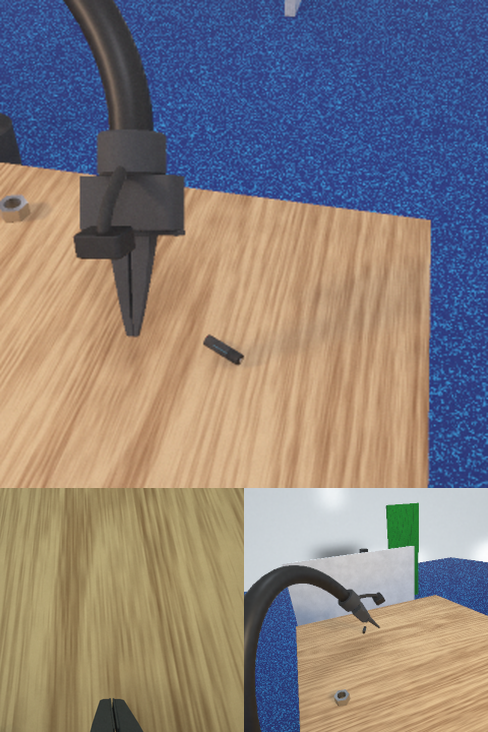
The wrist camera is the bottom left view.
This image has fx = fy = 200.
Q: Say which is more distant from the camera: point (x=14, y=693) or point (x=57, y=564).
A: Point (x=57, y=564)
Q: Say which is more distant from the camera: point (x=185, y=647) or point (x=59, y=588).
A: Point (x=59, y=588)
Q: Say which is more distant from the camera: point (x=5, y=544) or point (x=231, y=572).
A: Point (x=5, y=544)
